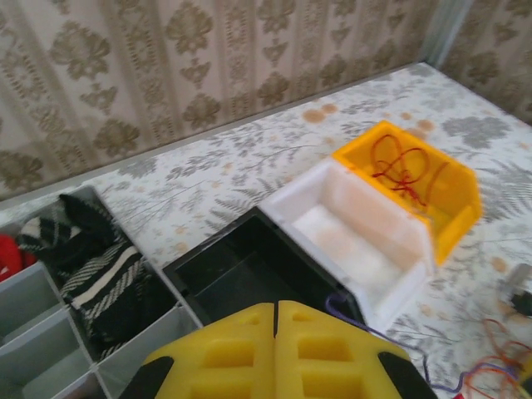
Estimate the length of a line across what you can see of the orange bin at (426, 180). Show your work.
Physical span ≈ 17.9 cm
Edges: (370, 130), (467, 230)
Span in the image = √((467 − 370)² + (230 − 130)²) = 139 px
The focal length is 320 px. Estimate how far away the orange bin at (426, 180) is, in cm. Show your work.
Depth = focal length × physical span / span in the image = 320 × 17.9 / 139 = 41.2 cm
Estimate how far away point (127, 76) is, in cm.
44.3
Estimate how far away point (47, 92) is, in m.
0.405
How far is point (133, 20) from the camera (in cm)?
39.9
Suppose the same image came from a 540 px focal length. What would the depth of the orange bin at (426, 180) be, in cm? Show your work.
Depth = focal length × physical span / span in the image = 540 × 17.9 / 139 = 69.5 cm
